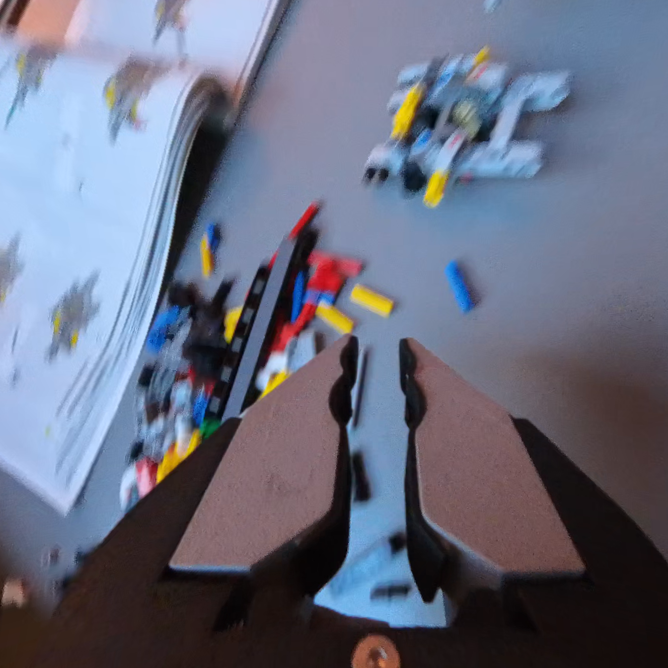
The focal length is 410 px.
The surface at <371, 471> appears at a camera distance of 184 millimeters.
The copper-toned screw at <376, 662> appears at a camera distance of 48 millimeters.
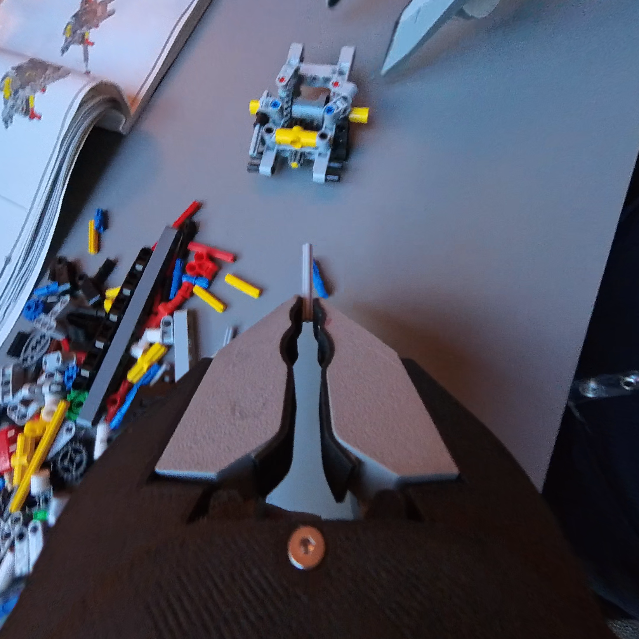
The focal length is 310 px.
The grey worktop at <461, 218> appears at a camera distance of 179 millimeters.
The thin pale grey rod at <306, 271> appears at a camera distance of 143 millimeters.
